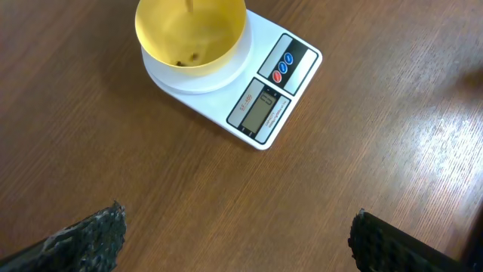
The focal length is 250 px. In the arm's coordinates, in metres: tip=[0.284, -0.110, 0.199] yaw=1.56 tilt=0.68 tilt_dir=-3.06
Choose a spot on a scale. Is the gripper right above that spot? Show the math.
Scale: pixel (245, 97)
Spot straight below the gripper: (253, 201)
Gap right in the image ≈ -0.009 m
Gap up in the image ≈ 0.125 m
Image right, in the arm's axes = (cos(yaw), sin(yaw)) = (cos(1.56), sin(1.56)) = (0.011, 1.000)
Image up, in the arm's axes = (-sin(yaw), cos(yaw)) = (-1.000, 0.011)
Move = gap right * image right + gap up * image up = -0.009 * (0.011, 1.000) + 0.125 * (-1.000, 0.011) = (-0.125, -0.008) m
Goal = tip + move = (0.284, -0.110) + (-0.125, -0.008) = (0.159, -0.118) m
Distance to move = sqrt((-0.125)^2 + (-0.008)^2) = 0.125 m
Lined up (within 0.02 m)? 0.125 >= 0.02, so no
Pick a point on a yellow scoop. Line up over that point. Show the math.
Yellow scoop: pixel (189, 38)
Spot straight below the gripper: (253, 201)
Gap right in the image ≈ -0.078 m
Gap up in the image ≈ 0.196 m
Image right, in the arm's axes = (cos(yaw), sin(yaw)) = (cos(1.56), sin(1.56)) = (0.011, 1.000)
Image up, in the arm's axes = (-sin(yaw), cos(yaw)) = (-1.000, 0.011)
Move = gap right * image right + gap up * image up = -0.078 * (0.011, 1.000) + 0.196 * (-1.000, 0.011) = (-0.197, -0.076) m
Goal = tip + move = (0.284, -0.110) + (-0.197, -0.076) = (0.087, -0.186) m
Distance to move = sqrt((-0.197)^2 + (-0.076)^2) = 0.211 m
Already lined up (within 0.02 m)? 0.211 >= 0.02, so no
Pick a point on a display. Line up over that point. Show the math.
Display: pixel (253, 120)
Spot straight below the gripper: (253, 201)
Gap right in the image ≈ 0.001 m
Gap up in the image ≈ 0.096 m
Image right, in the arm's axes = (cos(yaw), sin(yaw)) = (cos(1.56), sin(1.56)) = (0.011, 1.000)
Image up, in the arm's axes = (-sin(yaw), cos(yaw)) = (-1.000, 0.011)
Move = gap right * image right + gap up * image up = 0.001 * (0.011, 1.000) + 0.096 * (-1.000, 0.011) = (-0.096, 0.002) m
Goal = tip + move = (0.284, -0.110) + (-0.096, 0.002) = (0.188, -0.108) m
Distance to move = sqrt((-0.096)^2 + 0.002^2) = 0.096 m
Already lined up (within 0.02 m)? 0.096 >= 0.02, so no
